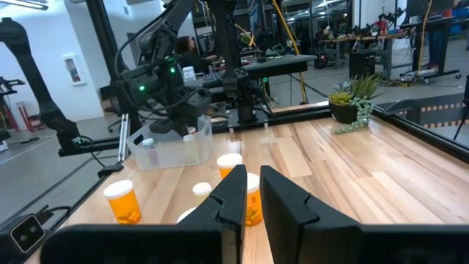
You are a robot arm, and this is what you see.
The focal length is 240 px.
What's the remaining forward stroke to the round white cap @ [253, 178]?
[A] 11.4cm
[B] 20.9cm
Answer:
B
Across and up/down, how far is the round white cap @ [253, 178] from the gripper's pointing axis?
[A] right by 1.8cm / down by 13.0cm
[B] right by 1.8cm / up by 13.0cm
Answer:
A
